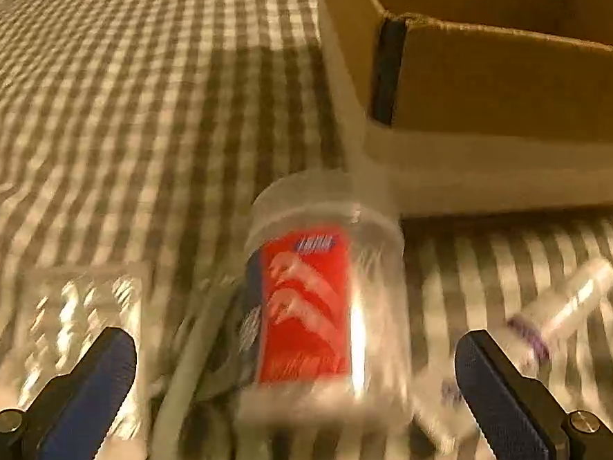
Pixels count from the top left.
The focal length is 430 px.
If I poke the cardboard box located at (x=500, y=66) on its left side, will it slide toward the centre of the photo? No.
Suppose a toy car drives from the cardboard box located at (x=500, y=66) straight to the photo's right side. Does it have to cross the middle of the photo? No.
